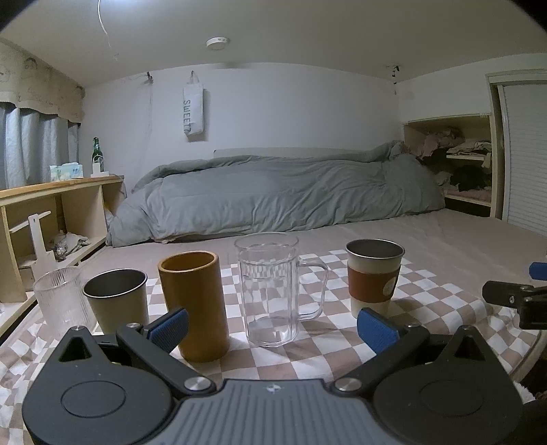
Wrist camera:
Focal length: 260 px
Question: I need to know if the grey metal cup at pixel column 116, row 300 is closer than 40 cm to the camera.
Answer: yes

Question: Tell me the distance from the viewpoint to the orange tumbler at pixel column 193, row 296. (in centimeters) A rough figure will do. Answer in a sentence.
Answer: The camera sees the orange tumbler at pixel column 193, row 296 at a depth of 25 cm.

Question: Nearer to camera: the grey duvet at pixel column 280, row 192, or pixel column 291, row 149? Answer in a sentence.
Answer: Between the grey duvet at pixel column 280, row 192 and pixel column 291, row 149, the one that comes first in depth is the grey duvet at pixel column 280, row 192.

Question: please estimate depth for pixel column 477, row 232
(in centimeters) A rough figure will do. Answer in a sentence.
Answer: Pixel column 477, row 232 sits 91 cm from the camera.

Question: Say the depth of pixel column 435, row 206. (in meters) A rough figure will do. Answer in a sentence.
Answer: From the lens, pixel column 435, row 206 is about 1.32 m away.

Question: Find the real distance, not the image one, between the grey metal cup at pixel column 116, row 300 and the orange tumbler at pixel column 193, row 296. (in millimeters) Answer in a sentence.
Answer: The segment joining the grey metal cup at pixel column 116, row 300 and the orange tumbler at pixel column 193, row 296 has a length of 86 mm.

